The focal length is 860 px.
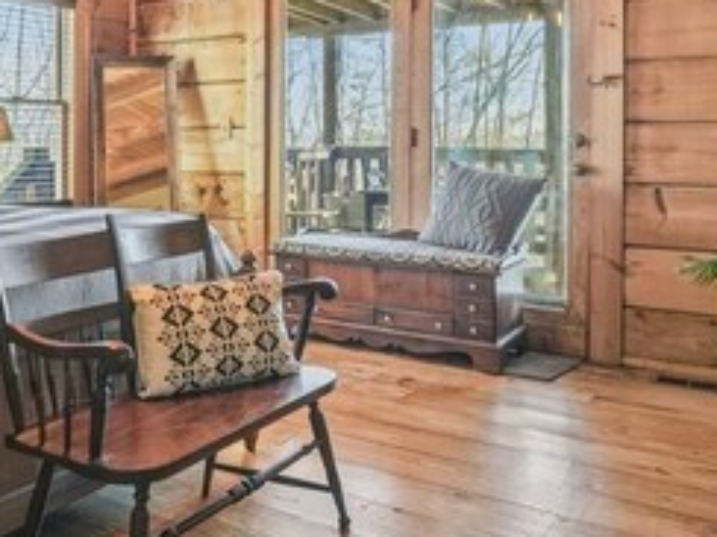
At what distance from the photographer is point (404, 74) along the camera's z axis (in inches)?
191

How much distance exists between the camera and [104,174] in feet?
17.2

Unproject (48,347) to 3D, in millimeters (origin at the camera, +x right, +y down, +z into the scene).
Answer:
(-663, 171, 1789)

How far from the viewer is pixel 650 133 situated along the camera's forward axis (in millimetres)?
4367

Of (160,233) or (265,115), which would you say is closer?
(160,233)

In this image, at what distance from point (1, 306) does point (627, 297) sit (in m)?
3.34

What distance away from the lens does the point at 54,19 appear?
497 cm

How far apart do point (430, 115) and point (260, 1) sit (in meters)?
1.31

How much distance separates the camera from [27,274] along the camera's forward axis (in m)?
1.99

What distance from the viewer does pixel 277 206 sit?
535 centimetres

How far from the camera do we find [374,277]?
451cm

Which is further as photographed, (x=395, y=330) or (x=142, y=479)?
(x=395, y=330)

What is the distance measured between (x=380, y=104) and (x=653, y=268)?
1.63 meters

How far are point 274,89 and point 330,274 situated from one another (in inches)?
52.2

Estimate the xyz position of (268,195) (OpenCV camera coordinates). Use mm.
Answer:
(-569, -464, 5338)

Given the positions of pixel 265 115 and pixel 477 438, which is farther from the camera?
pixel 265 115

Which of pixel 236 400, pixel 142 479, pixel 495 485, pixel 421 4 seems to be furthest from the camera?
pixel 421 4

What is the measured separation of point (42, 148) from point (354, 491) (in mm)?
3153

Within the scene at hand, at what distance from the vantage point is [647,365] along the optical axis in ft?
14.8

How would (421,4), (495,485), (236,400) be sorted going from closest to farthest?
(236,400) → (495,485) → (421,4)

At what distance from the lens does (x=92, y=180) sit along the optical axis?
5.28 m

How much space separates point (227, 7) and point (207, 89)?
55cm

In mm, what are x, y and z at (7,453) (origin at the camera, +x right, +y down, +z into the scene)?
(-894, 471, 2143)
